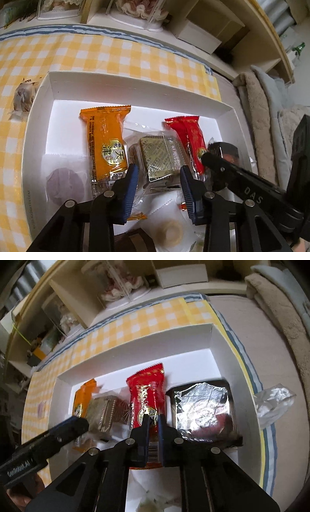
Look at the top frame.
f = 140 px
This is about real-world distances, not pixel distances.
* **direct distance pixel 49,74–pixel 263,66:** 74.2 cm
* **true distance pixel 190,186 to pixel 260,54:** 72.5 cm
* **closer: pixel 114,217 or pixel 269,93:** pixel 114,217
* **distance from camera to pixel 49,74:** 12.2 cm
